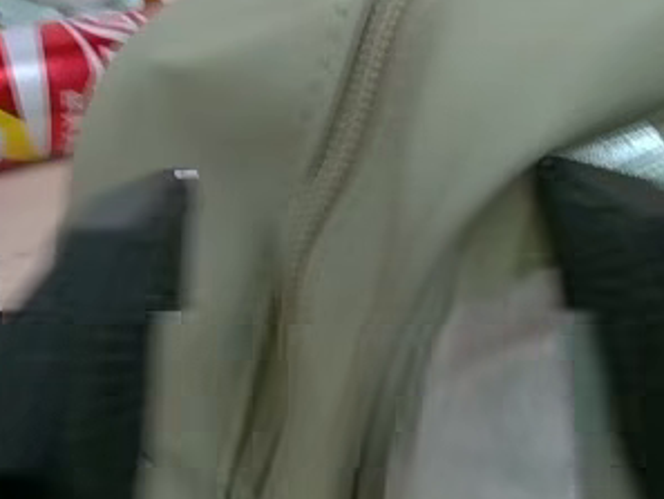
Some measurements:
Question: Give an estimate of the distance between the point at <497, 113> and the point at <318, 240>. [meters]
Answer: My estimate is 0.031 m.

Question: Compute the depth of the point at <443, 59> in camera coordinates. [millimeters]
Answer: The depth is 115 mm.

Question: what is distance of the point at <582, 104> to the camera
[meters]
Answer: It's about 0.109 m away.

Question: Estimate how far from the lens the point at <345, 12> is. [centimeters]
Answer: Its depth is about 12.3 cm.

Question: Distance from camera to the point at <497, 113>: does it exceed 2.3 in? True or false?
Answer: true

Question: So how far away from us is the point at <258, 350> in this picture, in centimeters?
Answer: About 13.4 cm.

